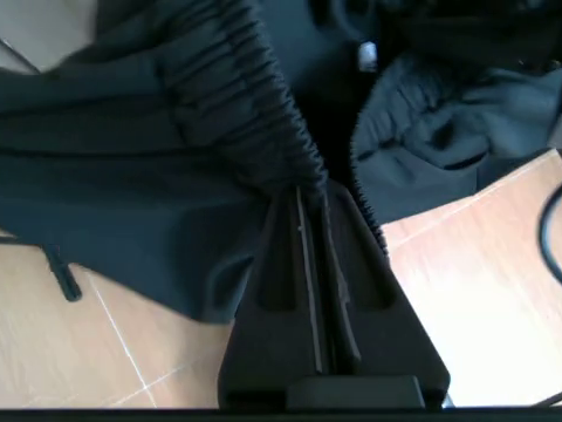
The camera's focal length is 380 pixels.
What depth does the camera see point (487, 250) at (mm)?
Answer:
1275 mm
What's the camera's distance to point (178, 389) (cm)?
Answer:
115.3 cm
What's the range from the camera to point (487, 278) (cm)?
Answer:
126.3 cm
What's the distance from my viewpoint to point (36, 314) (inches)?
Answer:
45.3 in
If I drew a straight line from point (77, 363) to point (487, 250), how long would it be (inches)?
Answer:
53.1 in
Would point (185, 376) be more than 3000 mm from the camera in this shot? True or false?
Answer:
False
